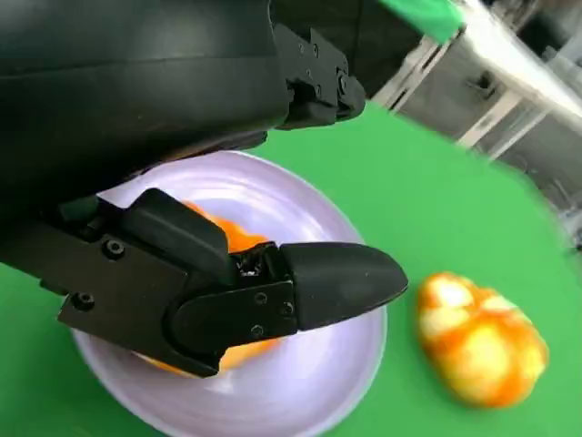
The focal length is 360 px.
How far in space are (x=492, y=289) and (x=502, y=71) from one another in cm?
88.9

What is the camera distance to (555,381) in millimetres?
317

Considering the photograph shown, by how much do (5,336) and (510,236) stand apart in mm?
499

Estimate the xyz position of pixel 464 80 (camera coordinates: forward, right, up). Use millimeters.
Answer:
(3513, 1664, 1384)

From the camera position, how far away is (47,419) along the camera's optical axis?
0.510 ft

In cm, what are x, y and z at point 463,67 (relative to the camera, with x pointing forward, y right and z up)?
(381.9, 180.0, 164.3)

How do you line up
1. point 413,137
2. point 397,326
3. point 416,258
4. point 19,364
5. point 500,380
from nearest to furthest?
point 19,364, point 500,380, point 397,326, point 416,258, point 413,137

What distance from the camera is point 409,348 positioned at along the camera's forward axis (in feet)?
0.886

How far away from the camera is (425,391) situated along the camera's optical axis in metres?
0.252

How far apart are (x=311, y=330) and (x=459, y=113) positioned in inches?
119.80

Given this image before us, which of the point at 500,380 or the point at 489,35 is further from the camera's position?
the point at 489,35

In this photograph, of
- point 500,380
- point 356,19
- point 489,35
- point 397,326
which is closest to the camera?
point 500,380

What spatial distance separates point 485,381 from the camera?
0.786ft

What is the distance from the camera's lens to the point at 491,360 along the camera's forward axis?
0.793 ft

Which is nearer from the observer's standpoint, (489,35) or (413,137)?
(413,137)

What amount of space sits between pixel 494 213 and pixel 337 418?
1.284 ft

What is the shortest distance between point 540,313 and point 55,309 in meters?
0.429

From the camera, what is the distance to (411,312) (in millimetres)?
293

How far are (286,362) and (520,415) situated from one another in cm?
20.0

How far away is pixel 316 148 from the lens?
380 mm

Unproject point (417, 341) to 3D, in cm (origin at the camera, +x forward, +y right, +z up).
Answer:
(27.7, 9.5, -9.5)

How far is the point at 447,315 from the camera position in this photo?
263 millimetres
